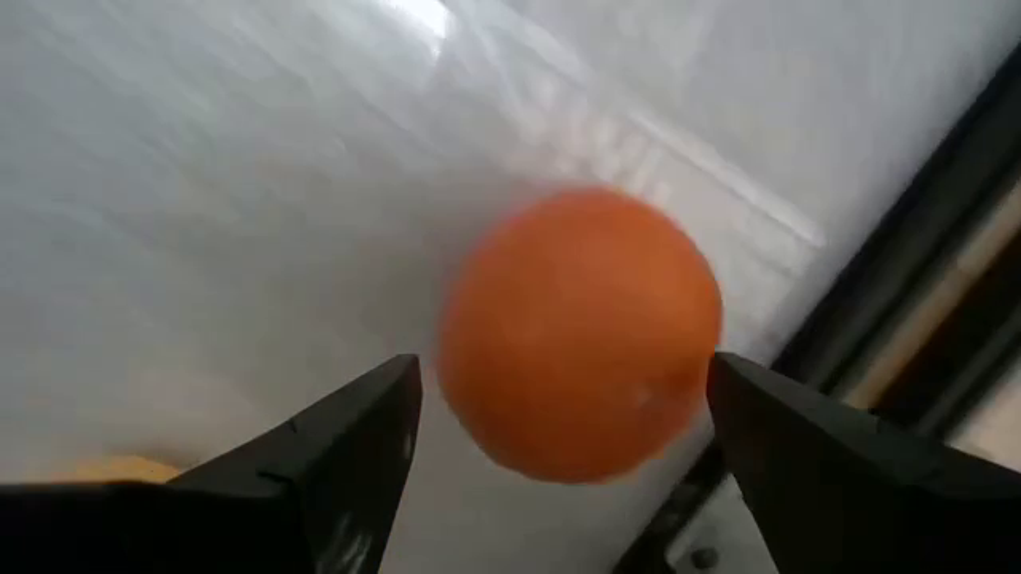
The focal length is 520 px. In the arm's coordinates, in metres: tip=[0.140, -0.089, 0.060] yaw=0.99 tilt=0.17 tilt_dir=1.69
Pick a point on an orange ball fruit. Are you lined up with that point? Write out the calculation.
Orange ball fruit: at (578, 334)
Going straight down, the gripper lands at: (559, 363)
Gap right in the image ≈ 0.004 m
Gap up in the image ≈ 0.006 m
Image right, in the arm's axes = (cos(yaw), sin(yaw)) = (cos(0.99), sin(0.99)) = (0.549, 0.836)
Image up, in the arm's axes = (-sin(yaw), cos(yaw)) = (-0.836, 0.549)
Move = gap right · image right + gap up · image up = 0.004 · (0.549, 0.836) + 0.006 · (-0.836, 0.549) = (-0.003, 0.007) m
Goal = tip + move = (0.140, -0.089) + (-0.003, 0.007) = (0.137, -0.082) m
Length of the move = √((-0.003)² + 0.007²) = 0.008 m
Lined up (within 0.02 m)? 0.008 < 0.02, so yes
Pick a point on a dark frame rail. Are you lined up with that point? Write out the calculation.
Dark frame rail: at (894, 303)
Going straight down, the gripper lands at: (559, 363)
Gap right in the image ≈ 0.145 m
Gap up in the image ≈ -0.008 m (measured parallel to the ground, though from here the point appears above the landing spot)
Image right, in the arm's axes = (cos(yaw), sin(yaw)) = (cos(0.99), sin(0.99)) = (0.549, 0.836)
Image up, in the arm's axes = (-sin(yaw), cos(yaw)) = (-0.836, 0.549)
Move = gap right · image right + gap up · image up = 0.145 · (0.549, 0.836) + (-0.008) · (-0.836, 0.549) = (0.086, 0.117) m
Goal = tip + move = (0.140, -0.089) + (0.086, 0.117) = (0.226, 0.028) m
Length of the move = √(0.086² + 0.117²) = 0.145 m
Lined up (within 0.02 m)? 0.145 ≥ 0.02, so no
